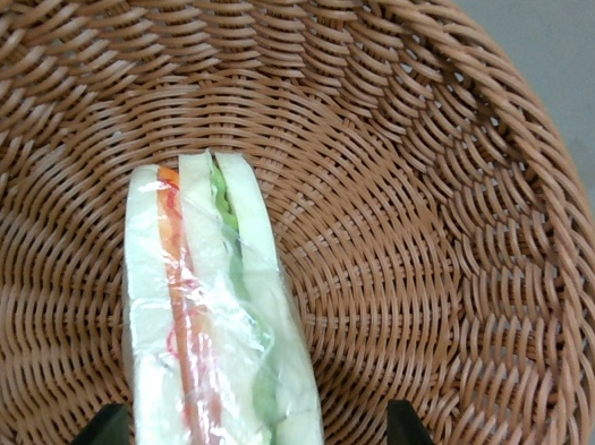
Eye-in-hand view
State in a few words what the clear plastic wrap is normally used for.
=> Keeping food fresh and clean
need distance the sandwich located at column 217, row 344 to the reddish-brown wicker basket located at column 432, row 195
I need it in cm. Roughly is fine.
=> 13 centimeters.
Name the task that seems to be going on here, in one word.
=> Picking
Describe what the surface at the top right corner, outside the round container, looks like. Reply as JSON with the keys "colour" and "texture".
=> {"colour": "grey", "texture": "smooth"}
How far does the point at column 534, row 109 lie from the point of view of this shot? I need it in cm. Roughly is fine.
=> 16 centimeters.
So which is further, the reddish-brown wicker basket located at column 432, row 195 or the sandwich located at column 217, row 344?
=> The reddish-brown wicker basket.
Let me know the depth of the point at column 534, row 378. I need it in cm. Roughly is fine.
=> 17 centimeters.
